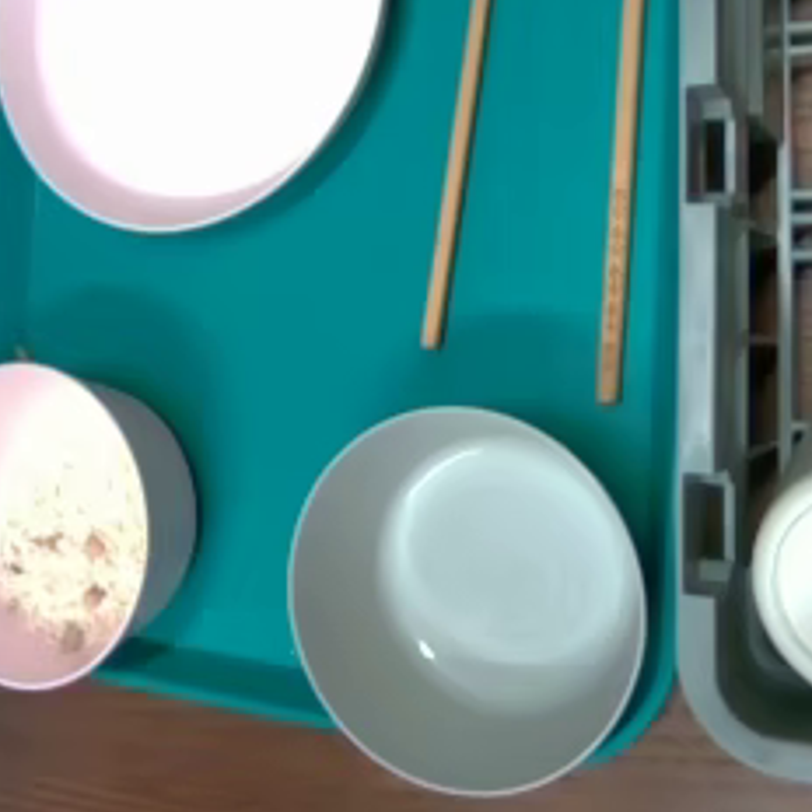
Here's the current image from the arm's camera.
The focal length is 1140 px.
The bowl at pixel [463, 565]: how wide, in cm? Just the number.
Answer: 11.4
